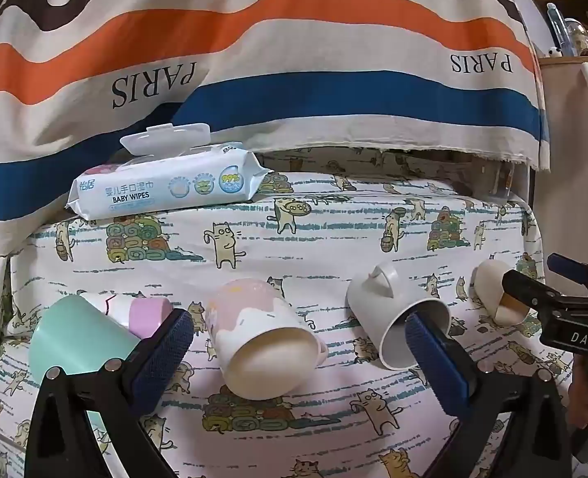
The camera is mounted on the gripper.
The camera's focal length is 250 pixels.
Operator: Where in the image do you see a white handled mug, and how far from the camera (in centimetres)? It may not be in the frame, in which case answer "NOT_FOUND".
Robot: (397, 312), 21.2 cm
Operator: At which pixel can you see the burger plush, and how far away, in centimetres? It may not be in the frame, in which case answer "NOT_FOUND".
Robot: NOT_FOUND
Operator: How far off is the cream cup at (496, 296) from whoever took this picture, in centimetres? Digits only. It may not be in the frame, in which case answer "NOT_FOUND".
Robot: 26.1
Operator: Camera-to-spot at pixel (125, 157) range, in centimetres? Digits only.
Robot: 25.4
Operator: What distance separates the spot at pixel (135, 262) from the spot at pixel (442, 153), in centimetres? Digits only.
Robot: 61.1
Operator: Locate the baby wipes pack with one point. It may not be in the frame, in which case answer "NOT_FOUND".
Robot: (168, 186)
